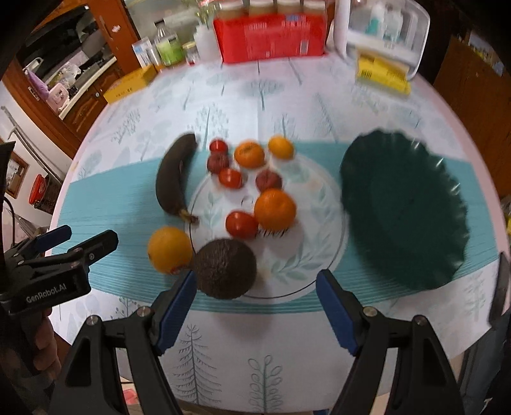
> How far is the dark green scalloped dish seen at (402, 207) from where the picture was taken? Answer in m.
0.208 m
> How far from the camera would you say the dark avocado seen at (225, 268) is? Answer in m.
0.158 m
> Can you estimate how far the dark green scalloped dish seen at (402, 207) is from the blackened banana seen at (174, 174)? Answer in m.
0.312 m
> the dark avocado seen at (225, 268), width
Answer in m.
0.059 m
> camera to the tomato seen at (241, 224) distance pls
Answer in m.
0.206 m
